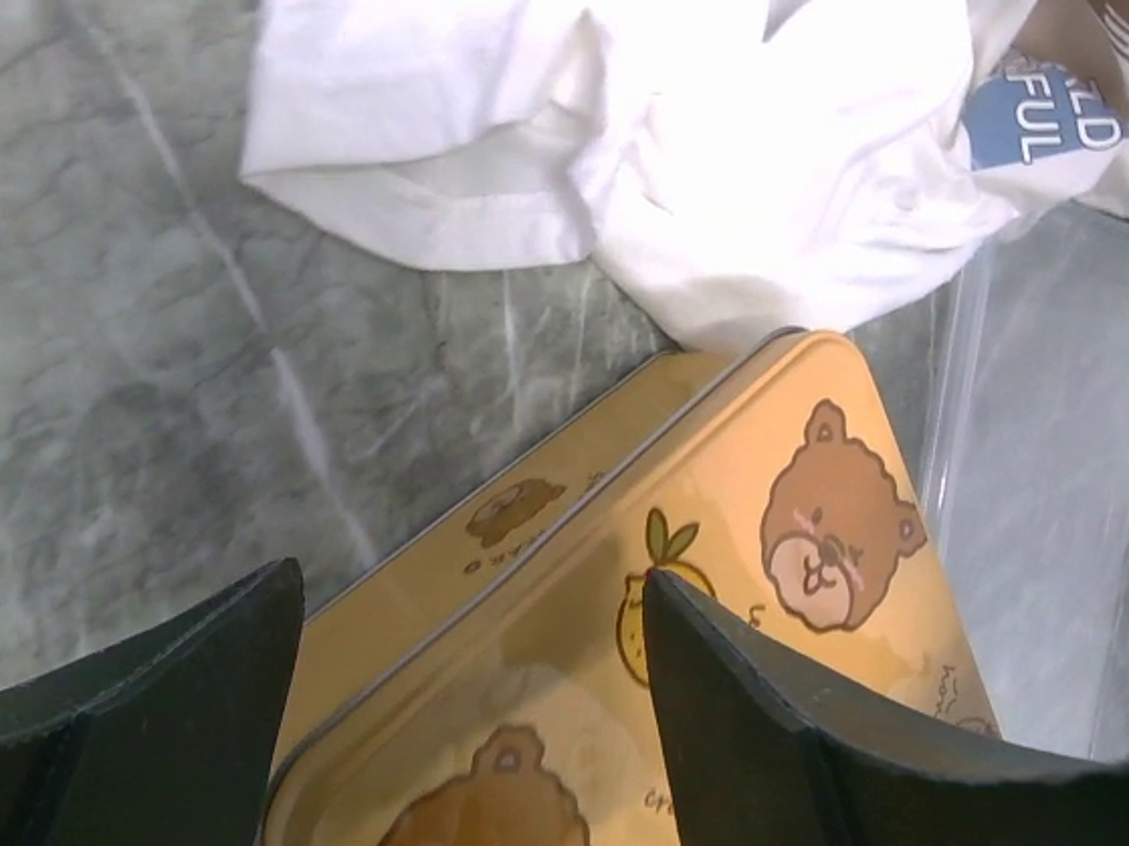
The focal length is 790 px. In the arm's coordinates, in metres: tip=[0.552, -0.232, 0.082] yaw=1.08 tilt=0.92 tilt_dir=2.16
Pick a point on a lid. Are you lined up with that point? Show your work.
Lid: at (546, 689)
Going straight down, the gripper lands at: (355, 538)
Offset right in the image ≈ 0.015 m
Offset up in the image ≈ -0.022 m
Image right, in the arm's axes = (cos(yaw), sin(yaw)) = (cos(1.08), sin(1.08)) = (0.471, 0.882)
Image up, in the arm's axes = (-sin(yaw), cos(yaw)) = (-0.882, 0.471)
Move = offset right × image right + offset up × image up = 0.015 × (0.471, 0.882) + (-0.022) × (-0.882, 0.471) = (0.026, 0.003) m
Target = tip + move = (0.552, -0.232) + (0.026, 0.003) = (0.578, -0.229) m
Length of the move = √(0.026² + 0.003²) = 0.026 m
Lined up (within 0.02 m)? 0.026 ≥ 0.02, so no
